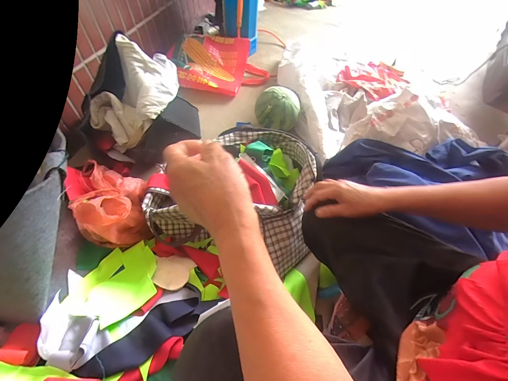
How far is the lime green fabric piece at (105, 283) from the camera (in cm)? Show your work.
Opposite edges: (71, 314), (148, 246)
Real size ≈ 23.6 cm
Size in pixels = √((148 − 71)² + (314 − 246)²) = 103 px
Focal length ≈ 250 px
Depth = focal length × real size / size in pixels = 250 × 23.6 / 103 = 57.3 cm
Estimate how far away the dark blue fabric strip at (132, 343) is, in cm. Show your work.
Opposite edges: (77, 376), (199, 297)
Real size ≈ 28.1 cm
Size in pixels = √((199 − 77)² + (376 − 297)²) = 145 px
Depth = focal length × real size / size in pixels = 250 × 28.1 / 145 = 48.4 cm
